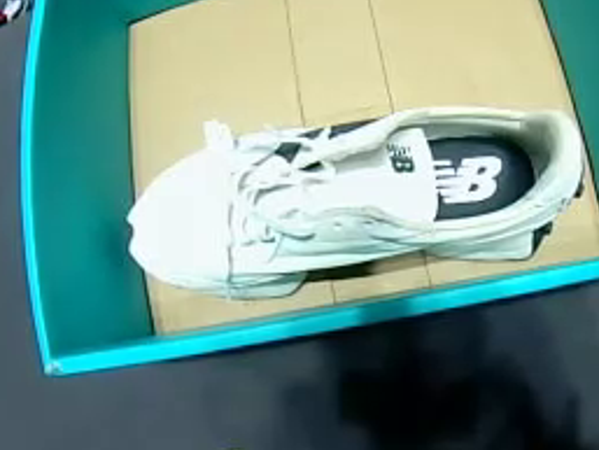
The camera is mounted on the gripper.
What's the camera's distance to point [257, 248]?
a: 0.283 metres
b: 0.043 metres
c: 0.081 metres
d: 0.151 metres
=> a: 0.283 metres
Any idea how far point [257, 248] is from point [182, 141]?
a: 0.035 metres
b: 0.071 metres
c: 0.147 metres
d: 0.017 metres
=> c: 0.147 metres
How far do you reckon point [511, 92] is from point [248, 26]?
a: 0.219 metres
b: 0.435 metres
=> a: 0.219 metres
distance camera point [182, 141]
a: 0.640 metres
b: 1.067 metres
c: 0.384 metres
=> c: 0.384 metres
